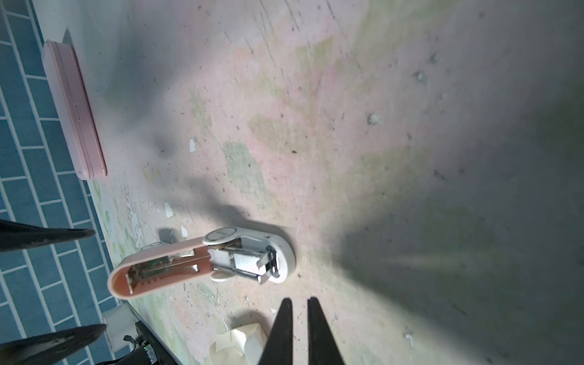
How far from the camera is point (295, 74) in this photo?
99 mm

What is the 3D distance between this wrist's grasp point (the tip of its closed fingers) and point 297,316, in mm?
47

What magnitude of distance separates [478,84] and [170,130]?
0.213 metres

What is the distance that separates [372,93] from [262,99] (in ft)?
0.200

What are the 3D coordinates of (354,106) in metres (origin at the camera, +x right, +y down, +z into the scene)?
(0.024, -0.033, 0.086)

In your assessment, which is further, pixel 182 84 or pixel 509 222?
pixel 182 84

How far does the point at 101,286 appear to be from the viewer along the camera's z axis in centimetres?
57.8

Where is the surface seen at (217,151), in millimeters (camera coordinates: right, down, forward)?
(-58, -27, 151)

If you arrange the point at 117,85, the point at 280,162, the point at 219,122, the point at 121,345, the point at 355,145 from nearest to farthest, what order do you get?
the point at 355,145
the point at 280,162
the point at 219,122
the point at 117,85
the point at 121,345

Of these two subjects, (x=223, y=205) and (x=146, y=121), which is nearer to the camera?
(x=223, y=205)

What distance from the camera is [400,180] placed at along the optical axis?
0.267 feet

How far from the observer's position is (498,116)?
6.1 centimetres

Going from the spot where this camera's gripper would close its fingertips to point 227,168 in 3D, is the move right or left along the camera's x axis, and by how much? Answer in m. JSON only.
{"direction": "left", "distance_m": 0.049}

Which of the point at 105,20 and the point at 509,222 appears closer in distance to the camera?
the point at 509,222

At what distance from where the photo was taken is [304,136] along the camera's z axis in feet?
0.339

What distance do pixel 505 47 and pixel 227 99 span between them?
5.07 inches

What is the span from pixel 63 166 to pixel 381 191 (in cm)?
77.3

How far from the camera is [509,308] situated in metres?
0.069

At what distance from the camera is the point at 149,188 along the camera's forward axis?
0.830 ft

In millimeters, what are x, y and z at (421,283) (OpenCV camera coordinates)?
(51, 36, 84)

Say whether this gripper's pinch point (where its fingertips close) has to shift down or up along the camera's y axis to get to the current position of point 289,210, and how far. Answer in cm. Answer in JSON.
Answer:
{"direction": "up", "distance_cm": 3.9}

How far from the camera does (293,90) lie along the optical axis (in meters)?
0.102

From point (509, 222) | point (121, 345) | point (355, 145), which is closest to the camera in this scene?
point (509, 222)

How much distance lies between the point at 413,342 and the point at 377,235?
0.048 meters

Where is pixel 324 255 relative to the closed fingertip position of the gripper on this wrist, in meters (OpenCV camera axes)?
(0.016, -0.018, 0.017)

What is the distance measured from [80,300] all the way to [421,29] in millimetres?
845

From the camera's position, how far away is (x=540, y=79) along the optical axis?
0.181 feet
